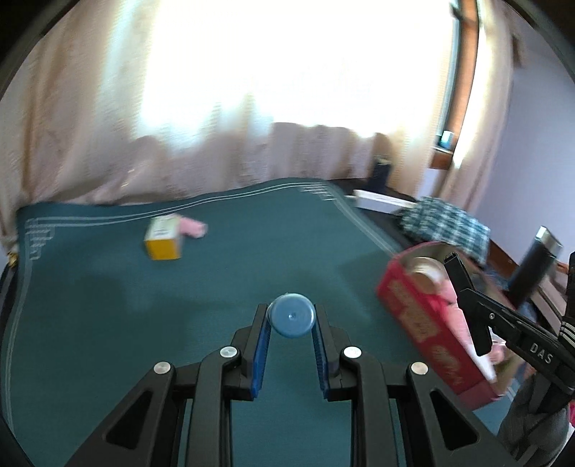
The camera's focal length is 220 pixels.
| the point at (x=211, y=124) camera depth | 33.5 centimetres |
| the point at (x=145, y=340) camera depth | 20.3 centimetres |
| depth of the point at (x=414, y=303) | 24.2 centimetres |
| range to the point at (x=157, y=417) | 4.2 centimetres |
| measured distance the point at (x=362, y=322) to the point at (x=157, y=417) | 25.9 centimetres |
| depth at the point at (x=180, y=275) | 28.5 centimetres |
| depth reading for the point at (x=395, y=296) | 27.3 centimetres |
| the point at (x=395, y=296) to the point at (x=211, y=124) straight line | 41.4 centimetres |
